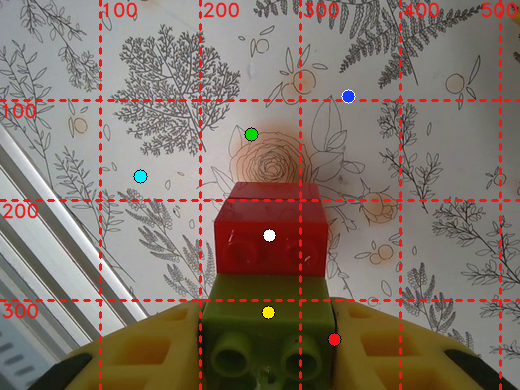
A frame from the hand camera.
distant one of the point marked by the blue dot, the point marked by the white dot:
The point marked by the blue dot
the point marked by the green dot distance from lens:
155 mm
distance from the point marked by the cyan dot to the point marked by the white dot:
104 mm
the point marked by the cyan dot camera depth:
168 mm
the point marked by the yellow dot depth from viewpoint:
79 mm
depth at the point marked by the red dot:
77 mm
